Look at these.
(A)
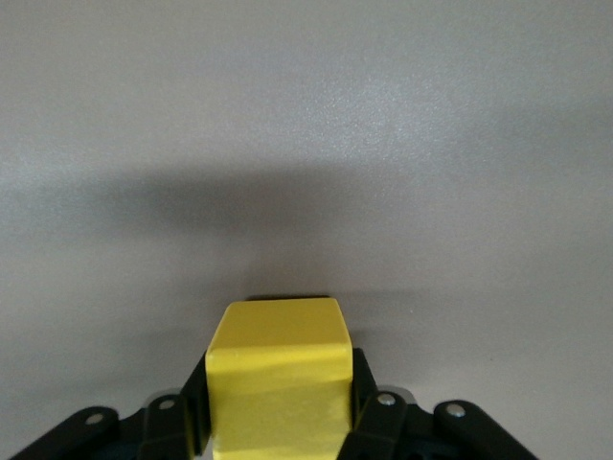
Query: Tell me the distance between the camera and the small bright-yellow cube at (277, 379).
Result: About 5.0 inches
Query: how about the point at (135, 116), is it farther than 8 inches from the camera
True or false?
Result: False
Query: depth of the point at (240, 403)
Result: About 5.0 inches
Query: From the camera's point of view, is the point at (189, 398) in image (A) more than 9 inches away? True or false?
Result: False
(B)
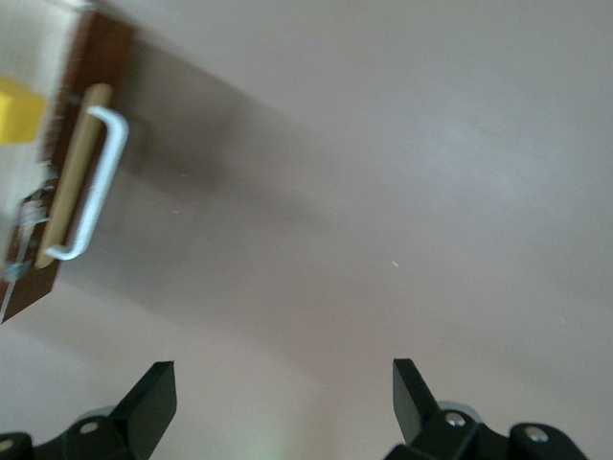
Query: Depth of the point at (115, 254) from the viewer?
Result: About 21.7 inches
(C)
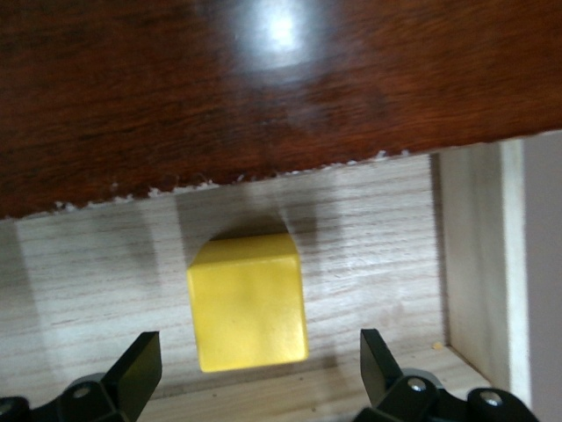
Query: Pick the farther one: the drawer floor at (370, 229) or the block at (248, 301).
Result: The drawer floor
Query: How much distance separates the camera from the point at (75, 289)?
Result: About 7.3 inches
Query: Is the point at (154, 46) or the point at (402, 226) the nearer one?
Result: The point at (154, 46)
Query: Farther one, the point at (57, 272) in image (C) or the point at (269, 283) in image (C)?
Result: The point at (57, 272) in image (C)
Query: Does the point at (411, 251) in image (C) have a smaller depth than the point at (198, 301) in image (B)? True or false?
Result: True
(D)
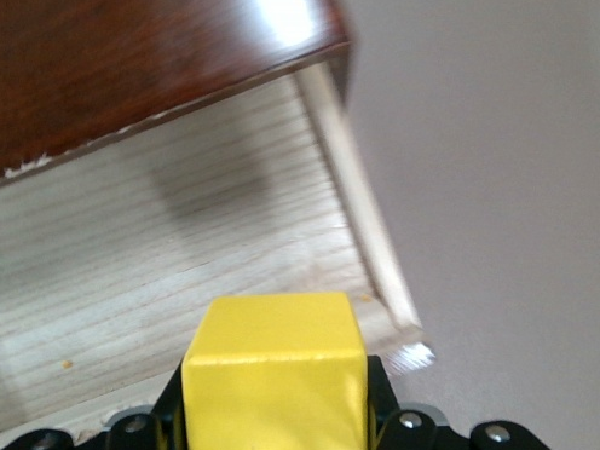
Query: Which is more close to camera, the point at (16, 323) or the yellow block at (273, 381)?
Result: The yellow block at (273, 381)
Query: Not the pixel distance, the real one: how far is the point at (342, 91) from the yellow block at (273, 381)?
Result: About 7.3 inches
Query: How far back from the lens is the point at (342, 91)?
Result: About 10.4 inches
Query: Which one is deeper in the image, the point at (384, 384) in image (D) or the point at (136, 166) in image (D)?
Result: The point at (136, 166) in image (D)
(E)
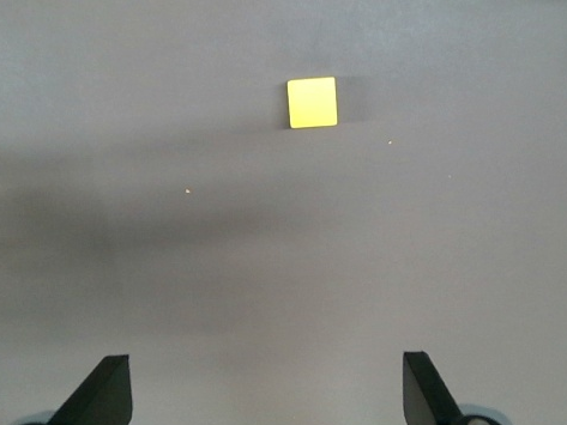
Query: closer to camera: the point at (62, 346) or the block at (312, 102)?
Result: The block at (312, 102)
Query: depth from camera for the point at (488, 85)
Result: About 19.7 inches
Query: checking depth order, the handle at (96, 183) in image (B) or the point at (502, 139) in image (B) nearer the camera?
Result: The handle at (96, 183) in image (B)
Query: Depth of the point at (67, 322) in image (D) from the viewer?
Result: About 11.5 inches
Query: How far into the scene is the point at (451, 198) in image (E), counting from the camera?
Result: About 21.4 inches
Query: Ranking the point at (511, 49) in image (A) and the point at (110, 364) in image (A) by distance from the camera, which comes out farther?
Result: The point at (110, 364) in image (A)
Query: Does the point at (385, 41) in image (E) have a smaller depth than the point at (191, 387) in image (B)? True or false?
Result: True
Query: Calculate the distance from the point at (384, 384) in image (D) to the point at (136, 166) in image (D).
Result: About 8.3 inches
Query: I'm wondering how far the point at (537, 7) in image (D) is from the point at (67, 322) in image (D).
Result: About 17.3 inches
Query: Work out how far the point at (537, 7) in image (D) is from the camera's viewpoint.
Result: About 15.4 inches
